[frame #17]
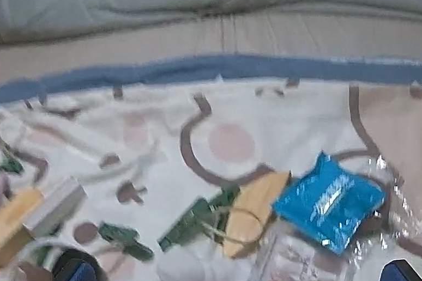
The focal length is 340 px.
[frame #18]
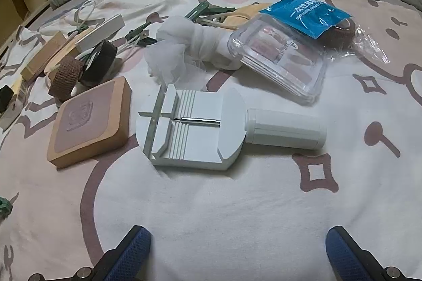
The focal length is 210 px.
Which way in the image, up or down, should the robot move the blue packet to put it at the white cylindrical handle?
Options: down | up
down
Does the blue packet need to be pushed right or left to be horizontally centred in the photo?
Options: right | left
left
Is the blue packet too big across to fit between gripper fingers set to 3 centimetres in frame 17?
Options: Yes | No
Yes
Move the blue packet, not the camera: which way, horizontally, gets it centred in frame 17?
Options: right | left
left
